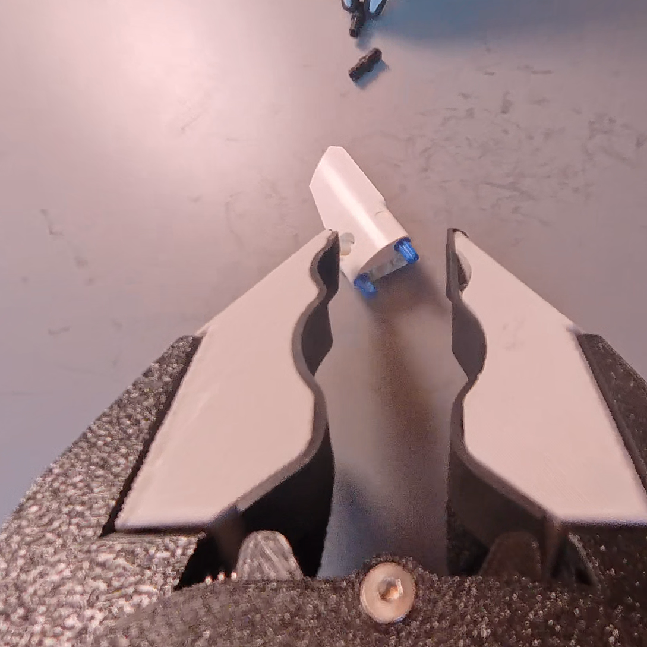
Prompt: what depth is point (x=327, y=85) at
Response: Depth: 19.3 cm.

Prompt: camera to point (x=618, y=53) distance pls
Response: Somewhere near 16.9 cm.

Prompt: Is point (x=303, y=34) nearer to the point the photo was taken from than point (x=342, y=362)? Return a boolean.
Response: False

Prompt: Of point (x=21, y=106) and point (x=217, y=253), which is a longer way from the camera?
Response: Point (x=21, y=106) is more distant.

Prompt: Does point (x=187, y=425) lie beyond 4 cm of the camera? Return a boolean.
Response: True

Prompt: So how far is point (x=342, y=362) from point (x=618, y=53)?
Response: Straight line: 16.5 cm.

